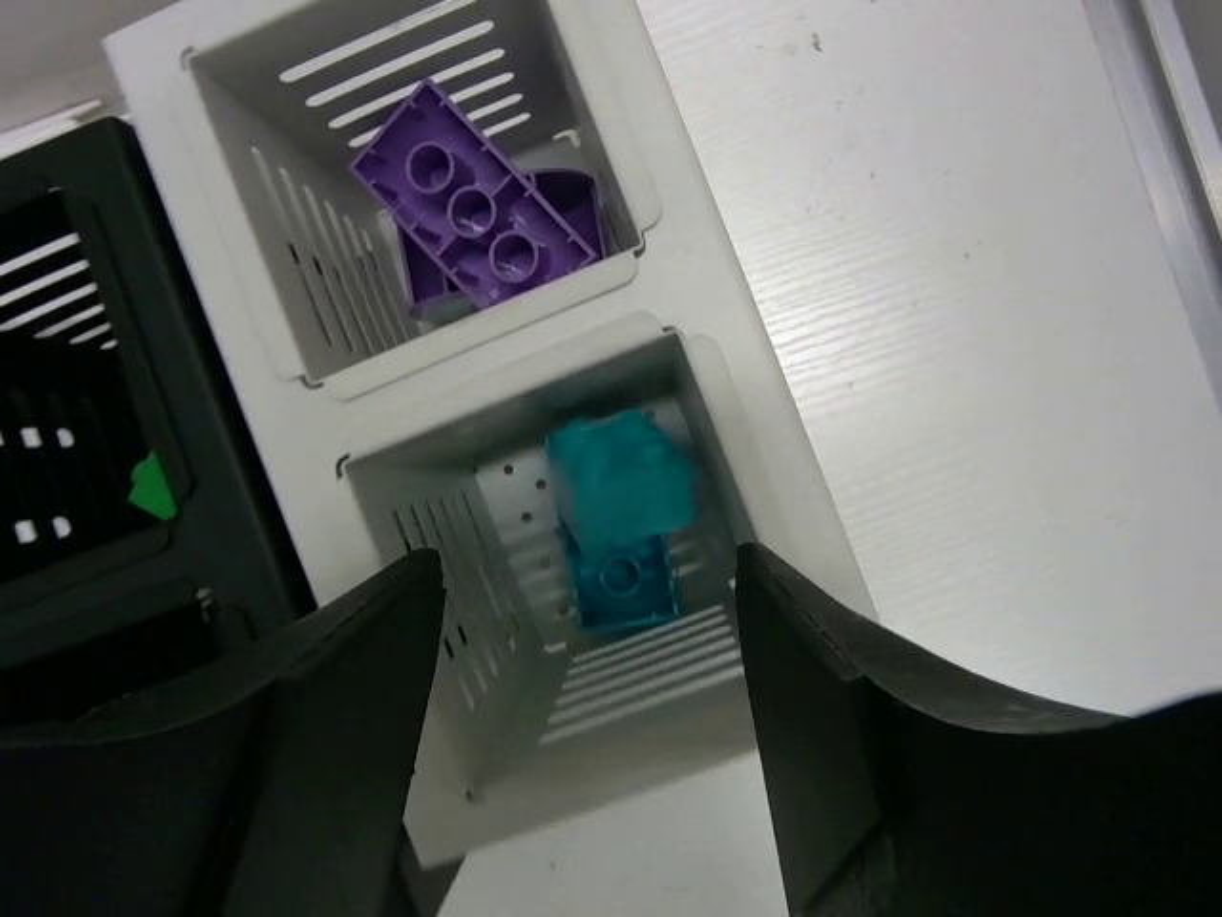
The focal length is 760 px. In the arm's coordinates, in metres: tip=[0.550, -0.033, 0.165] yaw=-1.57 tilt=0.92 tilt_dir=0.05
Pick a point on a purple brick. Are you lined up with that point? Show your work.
Purple brick: pixel (451, 190)
Spot straight below the gripper: (610, 543)
Offset right in the image ≈ -0.040 m
Offset up in the image ≈ 0.094 m
Image right, in the arm's axes = (cos(yaw), sin(yaw)) = (cos(-1.57), sin(-1.57)) = (0.001, -1.000)
Image up, in the arm's axes = (-sin(yaw), cos(yaw)) = (1.000, 0.001)
Move = offset right × image right + offset up × image up = -0.040 × (0.001, -1.000) + 0.094 × (1.000, 0.001) = (0.094, 0.040) m
Target = tip + move = (0.550, -0.033) + (0.094, 0.040) = (0.644, 0.007) m
Distance to move = √(0.094² + 0.040²) = 0.102 m
Lined up (within 0.02 m)? 0.102 ≥ 0.02, so no
